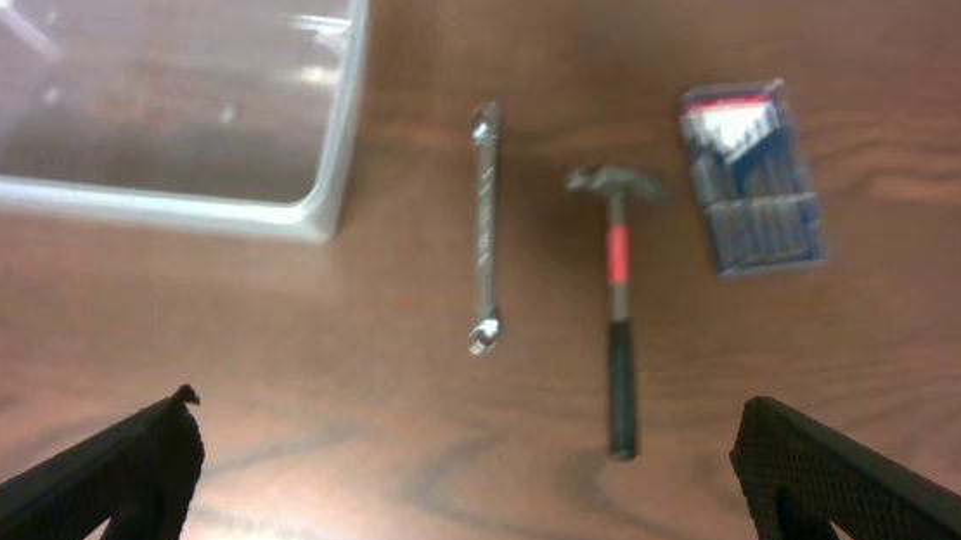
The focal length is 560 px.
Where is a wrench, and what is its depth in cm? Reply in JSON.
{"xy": [489, 113], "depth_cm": 39.1}
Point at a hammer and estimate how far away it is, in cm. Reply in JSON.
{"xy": [612, 180], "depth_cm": 37.1}
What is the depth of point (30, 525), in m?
0.062
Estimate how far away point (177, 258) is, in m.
0.354
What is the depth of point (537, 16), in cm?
41.3
